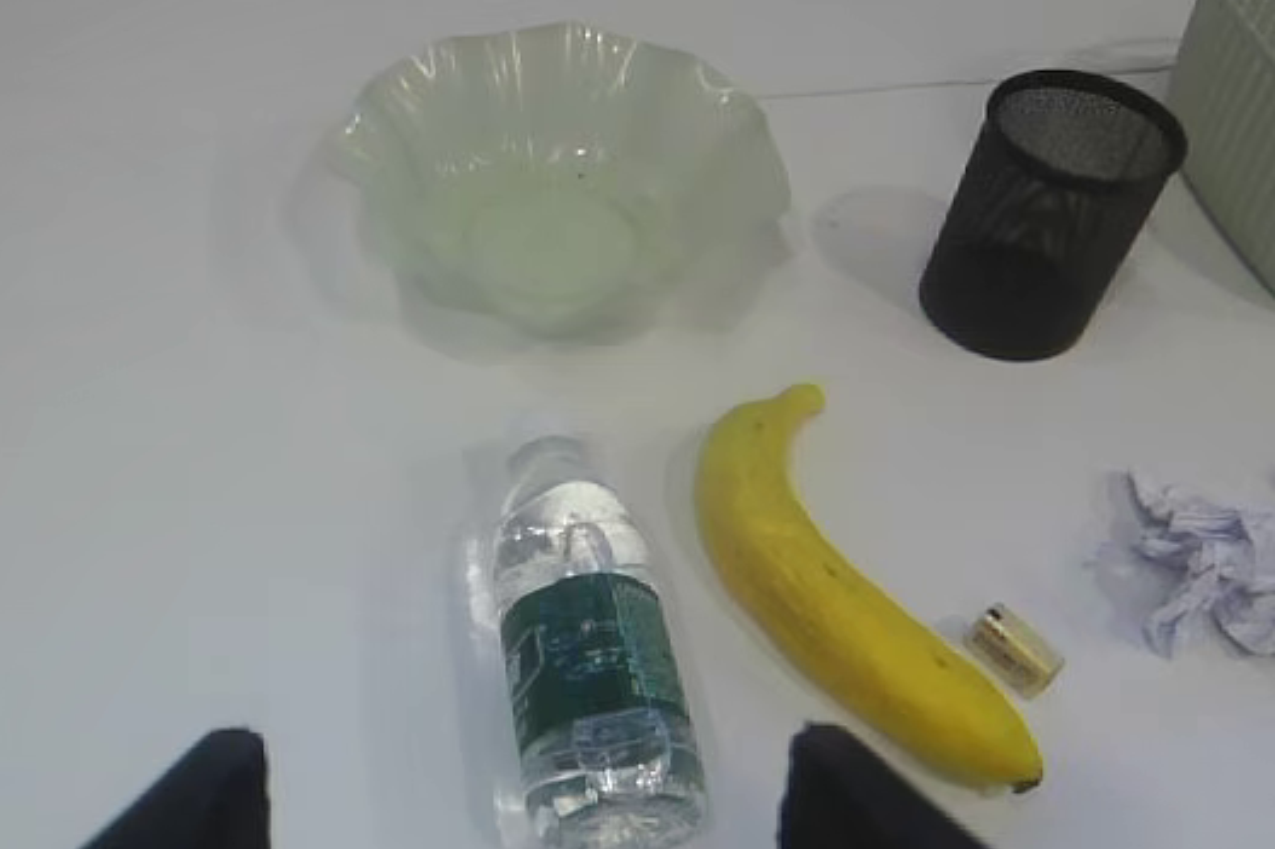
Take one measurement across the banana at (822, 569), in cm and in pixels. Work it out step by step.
Physical span ≈ 16.4 cm
Edges: (728, 415), (948, 774)
Span in pixels = √((948 - 728)² + (774 - 415)²) = 421 px
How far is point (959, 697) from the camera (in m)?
0.413
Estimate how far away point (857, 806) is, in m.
0.100
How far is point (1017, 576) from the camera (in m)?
0.487
